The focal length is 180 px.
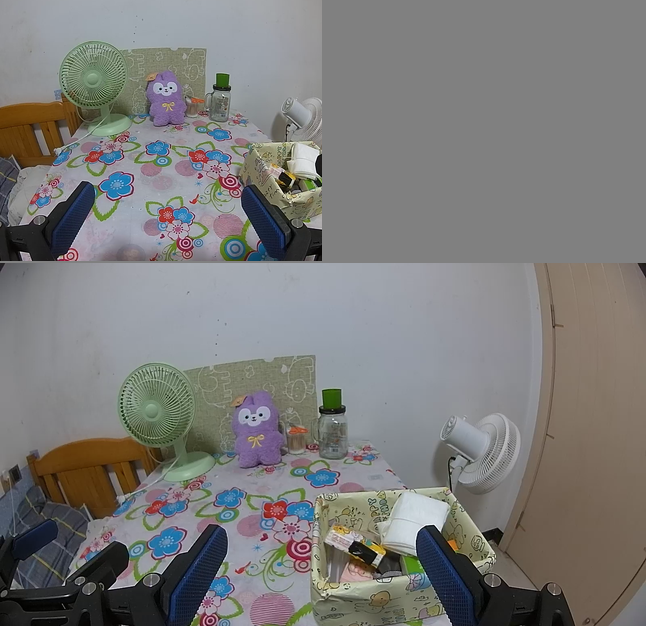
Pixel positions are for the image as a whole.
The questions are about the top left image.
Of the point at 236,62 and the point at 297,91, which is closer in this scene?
the point at 236,62

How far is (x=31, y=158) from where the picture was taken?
0.79m

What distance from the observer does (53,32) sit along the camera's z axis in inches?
22.76

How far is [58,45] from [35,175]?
54.4 centimetres

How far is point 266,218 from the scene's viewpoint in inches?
2.84

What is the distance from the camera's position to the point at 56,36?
1.937 feet

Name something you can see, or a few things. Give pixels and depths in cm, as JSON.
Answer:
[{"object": "table", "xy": [136, 161], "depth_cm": 46.9}, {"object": "purple plush", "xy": [166, 98], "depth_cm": 64.6}, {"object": "green fan", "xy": [93, 81], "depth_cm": 48.0}]

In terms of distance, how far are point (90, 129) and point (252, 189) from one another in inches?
24.63

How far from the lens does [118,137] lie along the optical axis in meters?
0.60

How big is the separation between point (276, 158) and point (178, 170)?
239 mm

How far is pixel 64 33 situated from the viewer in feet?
1.94

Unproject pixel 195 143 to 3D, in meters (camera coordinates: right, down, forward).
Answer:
(0.106, 0.041, 0.540)

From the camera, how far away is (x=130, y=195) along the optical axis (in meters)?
0.36

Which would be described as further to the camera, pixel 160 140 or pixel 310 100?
pixel 310 100

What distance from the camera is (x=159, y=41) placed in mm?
662

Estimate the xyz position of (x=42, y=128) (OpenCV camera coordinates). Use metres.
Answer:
(-0.585, -0.014, 0.729)

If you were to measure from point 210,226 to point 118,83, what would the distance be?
46.6cm

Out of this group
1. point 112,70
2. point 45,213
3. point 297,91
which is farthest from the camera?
point 297,91
